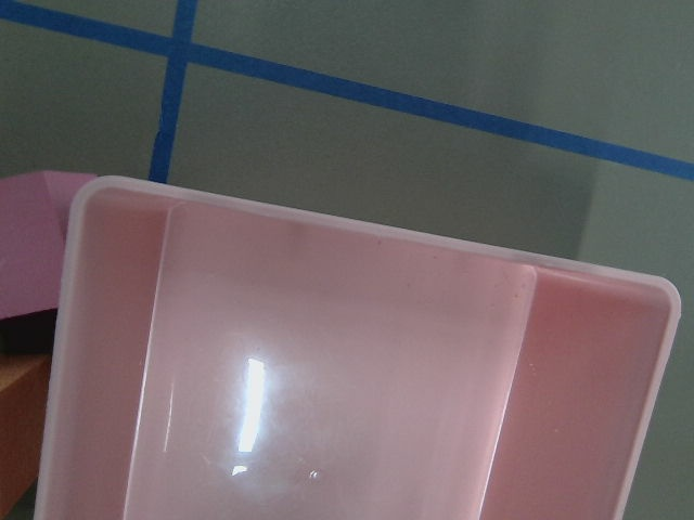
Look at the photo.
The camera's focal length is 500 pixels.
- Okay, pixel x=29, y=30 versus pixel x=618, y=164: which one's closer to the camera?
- Depth-wise, of pixel x=29, y=30 and pixel x=618, y=164, the nearer is pixel x=29, y=30.
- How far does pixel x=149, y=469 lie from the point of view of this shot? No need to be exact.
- The scene depth at pixel x=149, y=469 is 11 inches.
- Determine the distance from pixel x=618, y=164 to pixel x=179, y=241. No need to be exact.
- From pixel x=618, y=164 to pixel x=179, y=241 it is 10 inches.
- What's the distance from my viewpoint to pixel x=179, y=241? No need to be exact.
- Measured from the camera, pixel x=179, y=241 is 11 inches away.
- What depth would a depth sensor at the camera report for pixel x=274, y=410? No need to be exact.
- Pixel x=274, y=410 sits 12 inches from the camera.
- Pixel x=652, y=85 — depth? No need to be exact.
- Measured from the camera, pixel x=652, y=85 is 12 inches away.
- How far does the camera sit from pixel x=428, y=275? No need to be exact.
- Pixel x=428, y=275 has a depth from the camera of 12 inches.
